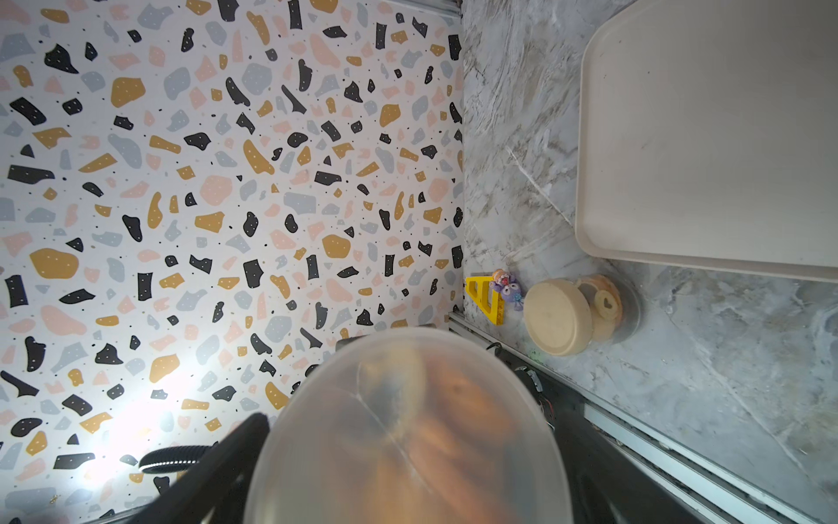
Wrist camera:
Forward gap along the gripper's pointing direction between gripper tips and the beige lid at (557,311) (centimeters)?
20.8 centimeters from the fingertips.
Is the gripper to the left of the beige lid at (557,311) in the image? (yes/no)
Yes
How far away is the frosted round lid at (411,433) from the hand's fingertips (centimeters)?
1.3 centimeters away.
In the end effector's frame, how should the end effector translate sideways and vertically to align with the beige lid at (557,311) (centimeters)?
Shift 15.9 centimeters to the right and 10.7 centimeters down.
